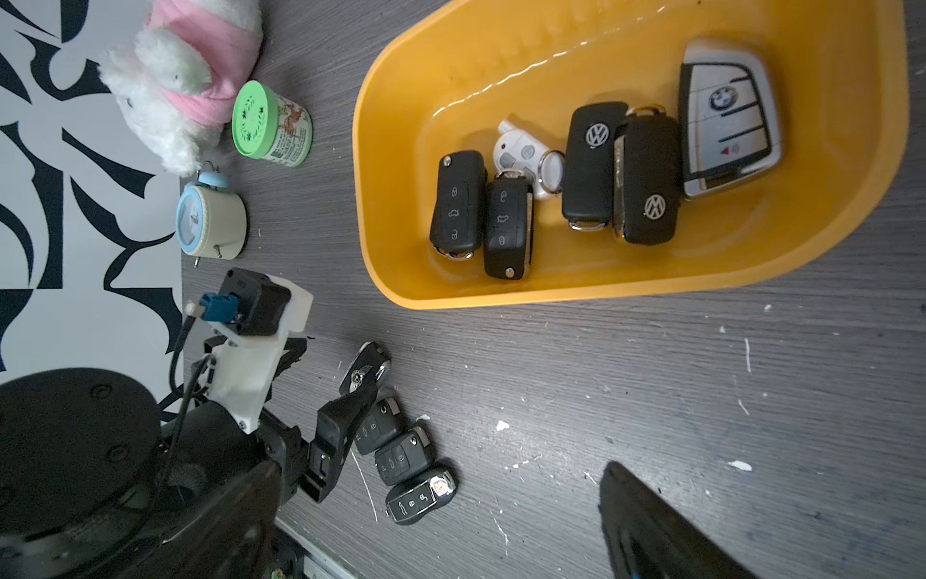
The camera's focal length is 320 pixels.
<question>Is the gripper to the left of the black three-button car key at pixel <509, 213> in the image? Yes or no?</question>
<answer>yes</answer>
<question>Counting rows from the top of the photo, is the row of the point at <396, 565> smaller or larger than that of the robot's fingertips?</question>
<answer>larger</answer>
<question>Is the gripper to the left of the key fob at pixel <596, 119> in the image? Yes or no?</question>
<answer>yes</answer>
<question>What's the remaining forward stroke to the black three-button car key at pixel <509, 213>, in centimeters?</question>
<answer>15.2 cm</answer>
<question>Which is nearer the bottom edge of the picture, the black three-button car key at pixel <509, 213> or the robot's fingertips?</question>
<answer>the robot's fingertips</answer>
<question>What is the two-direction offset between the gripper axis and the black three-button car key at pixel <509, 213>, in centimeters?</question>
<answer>right 3.8 cm and up 3.4 cm</answer>
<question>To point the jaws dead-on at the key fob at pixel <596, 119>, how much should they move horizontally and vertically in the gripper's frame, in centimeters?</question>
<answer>right 8.5 cm and up 8.7 cm</answer>
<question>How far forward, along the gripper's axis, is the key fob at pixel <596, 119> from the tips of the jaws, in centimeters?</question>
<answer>15.1 cm</answer>
